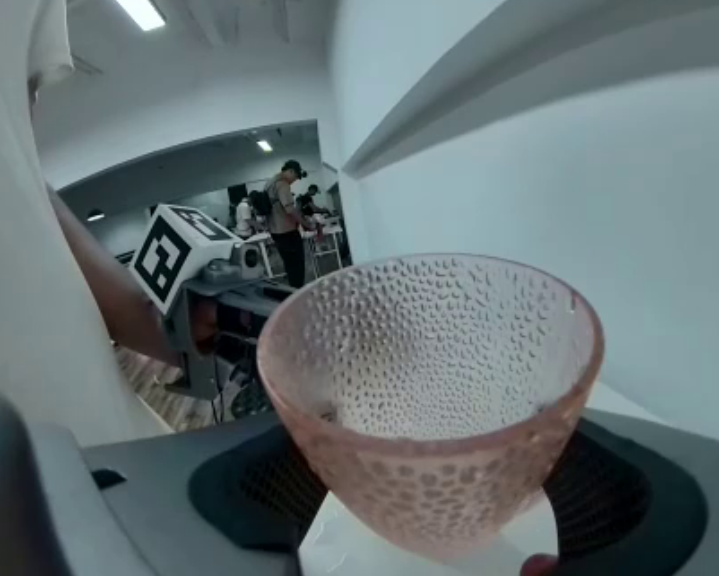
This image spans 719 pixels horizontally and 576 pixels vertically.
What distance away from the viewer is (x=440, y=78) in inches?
24.92

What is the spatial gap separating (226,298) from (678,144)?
586 mm

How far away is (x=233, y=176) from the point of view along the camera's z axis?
4.90 m

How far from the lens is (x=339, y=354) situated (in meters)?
0.10

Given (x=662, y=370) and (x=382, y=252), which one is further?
(x=382, y=252)

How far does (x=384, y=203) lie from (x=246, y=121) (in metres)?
2.12

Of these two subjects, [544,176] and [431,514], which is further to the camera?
[544,176]

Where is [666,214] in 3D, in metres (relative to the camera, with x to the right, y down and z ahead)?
(0.454, -0.112, 0.236)

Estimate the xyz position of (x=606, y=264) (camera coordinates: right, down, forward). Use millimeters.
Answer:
(458, -41, 372)

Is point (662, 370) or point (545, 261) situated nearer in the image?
point (662, 370)

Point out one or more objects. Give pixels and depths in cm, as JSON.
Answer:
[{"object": "dimpled pink cup", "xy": [429, 393], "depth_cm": 10.7}]

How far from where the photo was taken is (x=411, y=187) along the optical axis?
1.39 m

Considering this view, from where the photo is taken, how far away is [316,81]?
109.60 inches

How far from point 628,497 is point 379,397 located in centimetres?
9.0

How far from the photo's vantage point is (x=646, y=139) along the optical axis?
23.4cm

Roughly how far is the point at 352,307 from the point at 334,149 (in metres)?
3.38

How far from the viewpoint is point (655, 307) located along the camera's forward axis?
282 millimetres

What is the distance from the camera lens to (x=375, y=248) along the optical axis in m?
2.84
